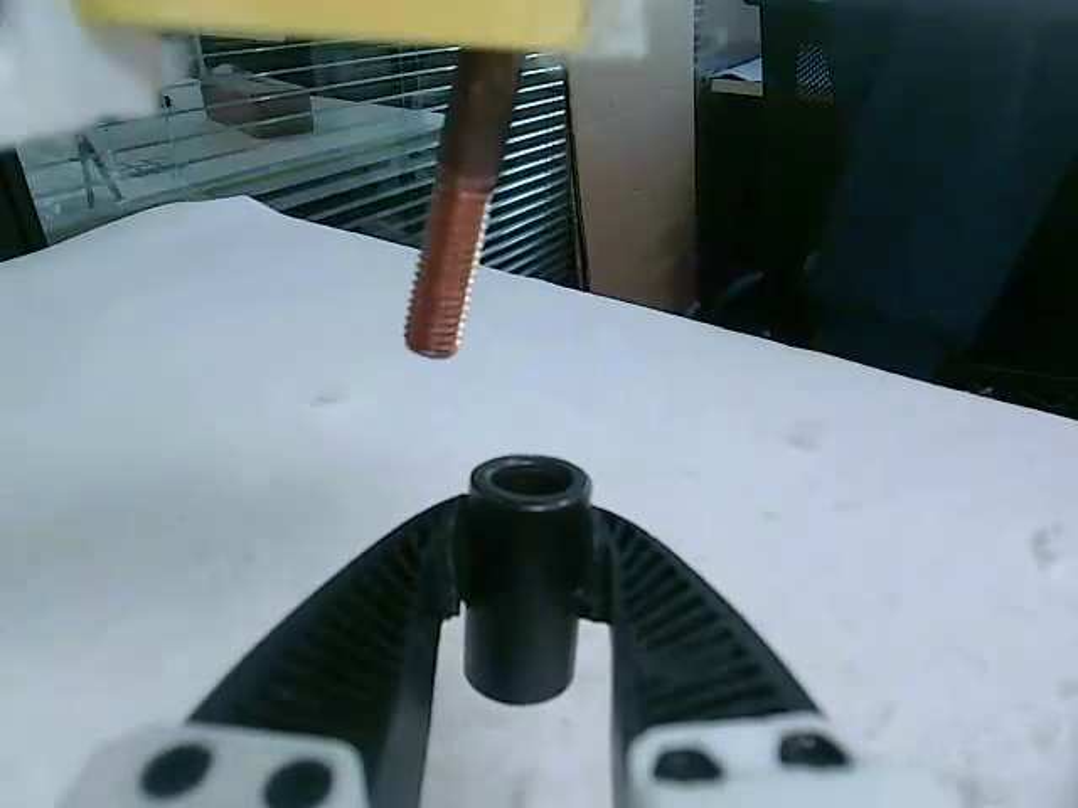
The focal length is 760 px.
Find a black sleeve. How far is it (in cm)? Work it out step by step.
Pixel: (524, 566)
Edges: (523, 704), (531, 455)
Apparent size = sqrt((531 - 523)^2 + (704 - 455)^2) = 249 px
Physical size: about 4.2 cm
Depth = focal length * physical size / apparent size = 760 * 4.2 / 249 = 12.8 cm
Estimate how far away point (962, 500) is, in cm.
34.3
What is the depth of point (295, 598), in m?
0.28
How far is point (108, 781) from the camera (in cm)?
6.9
